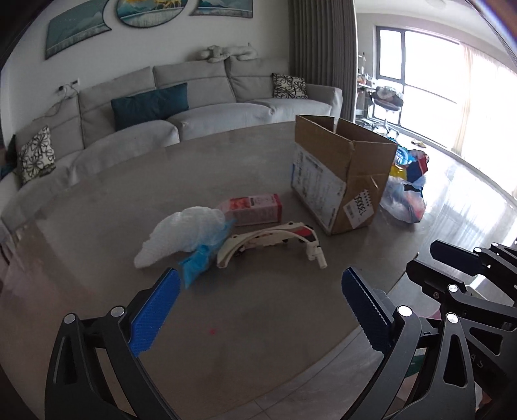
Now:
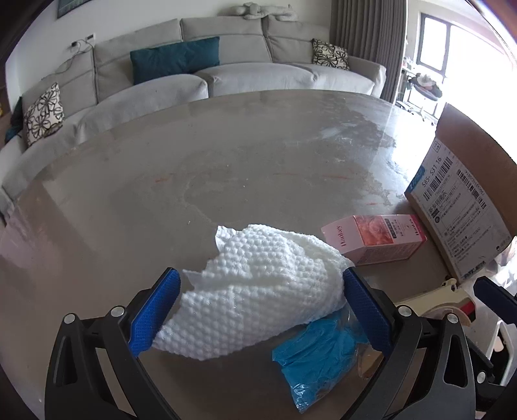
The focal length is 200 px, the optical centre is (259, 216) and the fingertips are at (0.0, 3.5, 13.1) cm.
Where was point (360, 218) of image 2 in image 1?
[233, 199]
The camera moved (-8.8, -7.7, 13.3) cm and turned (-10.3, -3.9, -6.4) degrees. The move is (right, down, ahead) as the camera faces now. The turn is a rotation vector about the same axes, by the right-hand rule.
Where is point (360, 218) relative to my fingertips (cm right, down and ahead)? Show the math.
Match in image 1: (233, 199)
Lens distortion: too large to triangulate
Depth by eye ≈ 13.7 cm
Right of the camera ≈ 7.6 cm
Down from the camera ≈ 0.2 cm
Offset = (right, down, depth) - fingertips = (7.6, 0.2, 13.7) - (0.0, 3.5, 13.1) = (7.6, -3.3, 0.6) cm
Between the fingers? no
